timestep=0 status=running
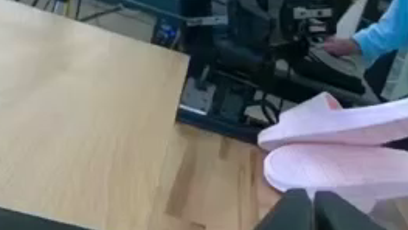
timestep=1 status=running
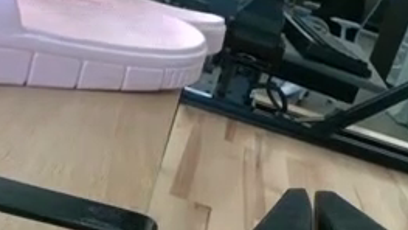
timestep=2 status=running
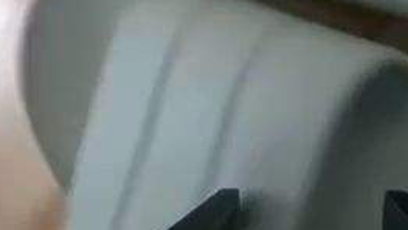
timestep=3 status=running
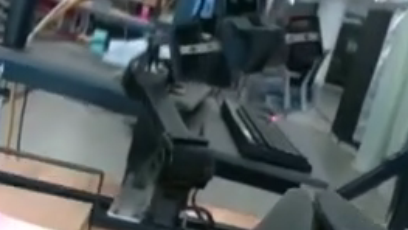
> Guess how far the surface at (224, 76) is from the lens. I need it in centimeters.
Approximately 62.4cm
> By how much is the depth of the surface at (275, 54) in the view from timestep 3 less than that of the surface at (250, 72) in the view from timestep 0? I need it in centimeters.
12.3cm
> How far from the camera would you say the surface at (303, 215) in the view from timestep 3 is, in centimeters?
Approximately 8.8cm
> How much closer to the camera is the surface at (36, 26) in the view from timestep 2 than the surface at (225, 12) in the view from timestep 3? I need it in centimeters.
44.6cm
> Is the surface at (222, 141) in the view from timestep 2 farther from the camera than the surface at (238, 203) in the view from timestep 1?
No
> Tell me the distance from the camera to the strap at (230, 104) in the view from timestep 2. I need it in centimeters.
Approximately 12.0cm
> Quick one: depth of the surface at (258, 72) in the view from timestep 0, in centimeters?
Approximately 72.1cm
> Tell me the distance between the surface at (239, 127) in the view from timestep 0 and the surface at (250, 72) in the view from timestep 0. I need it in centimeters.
Approximately 9.2cm
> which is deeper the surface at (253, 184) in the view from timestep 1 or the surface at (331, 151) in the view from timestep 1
The surface at (331, 151) in the view from timestep 1
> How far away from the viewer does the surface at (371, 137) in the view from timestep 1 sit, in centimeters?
Approximately 79.9cm
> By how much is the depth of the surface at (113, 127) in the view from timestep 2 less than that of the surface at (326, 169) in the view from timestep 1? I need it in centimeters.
53.0cm
